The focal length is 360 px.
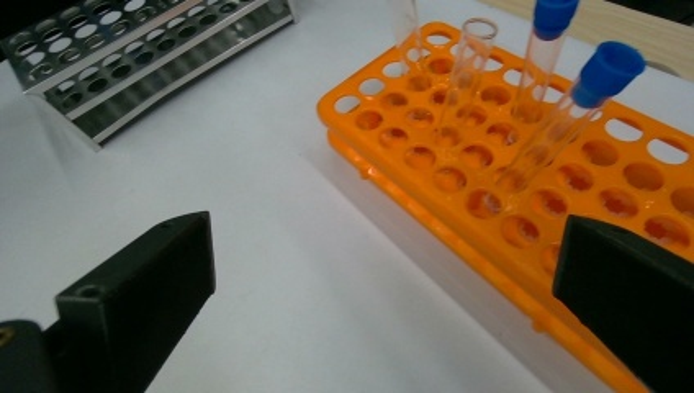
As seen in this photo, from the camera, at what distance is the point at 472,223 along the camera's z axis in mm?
180

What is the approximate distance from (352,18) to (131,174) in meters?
0.265

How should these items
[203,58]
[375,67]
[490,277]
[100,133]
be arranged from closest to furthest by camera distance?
[490,277] < [375,67] < [100,133] < [203,58]

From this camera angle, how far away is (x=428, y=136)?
0.214 metres

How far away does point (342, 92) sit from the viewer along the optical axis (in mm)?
246

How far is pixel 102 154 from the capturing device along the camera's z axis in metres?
0.327

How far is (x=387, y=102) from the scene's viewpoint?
0.786 ft

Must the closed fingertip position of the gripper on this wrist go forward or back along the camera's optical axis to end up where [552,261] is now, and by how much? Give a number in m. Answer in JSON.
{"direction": "forward", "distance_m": 0.054}

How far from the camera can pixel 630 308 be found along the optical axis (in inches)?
2.81

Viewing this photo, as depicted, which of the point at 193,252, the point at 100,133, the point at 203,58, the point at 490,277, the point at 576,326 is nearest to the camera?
the point at 193,252

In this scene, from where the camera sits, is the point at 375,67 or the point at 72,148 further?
the point at 72,148

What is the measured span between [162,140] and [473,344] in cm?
30.2

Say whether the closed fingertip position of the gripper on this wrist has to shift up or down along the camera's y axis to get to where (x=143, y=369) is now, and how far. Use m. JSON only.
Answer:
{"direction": "down", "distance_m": 0.024}

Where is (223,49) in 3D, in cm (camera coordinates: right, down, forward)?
(-12.3, -14.8, 35.5)

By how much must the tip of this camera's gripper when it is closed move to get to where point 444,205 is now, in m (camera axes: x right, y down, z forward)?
(0.043, -0.004, 0.076)

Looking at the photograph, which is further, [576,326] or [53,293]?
[53,293]

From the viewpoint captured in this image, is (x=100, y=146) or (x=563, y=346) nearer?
(x=563, y=346)

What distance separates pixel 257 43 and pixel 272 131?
13.5cm

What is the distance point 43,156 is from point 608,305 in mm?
442

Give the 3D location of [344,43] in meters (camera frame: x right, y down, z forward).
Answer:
(-0.001, -0.154, 0.353)

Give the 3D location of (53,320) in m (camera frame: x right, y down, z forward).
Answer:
(-0.204, 0.085, 0.246)

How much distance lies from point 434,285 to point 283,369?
0.331ft

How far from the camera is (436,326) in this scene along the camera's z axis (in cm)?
20.2

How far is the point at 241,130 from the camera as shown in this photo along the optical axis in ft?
1.029

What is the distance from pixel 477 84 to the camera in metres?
0.177

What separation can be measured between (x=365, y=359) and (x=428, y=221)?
8.7 cm

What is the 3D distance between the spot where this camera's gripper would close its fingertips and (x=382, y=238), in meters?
0.126
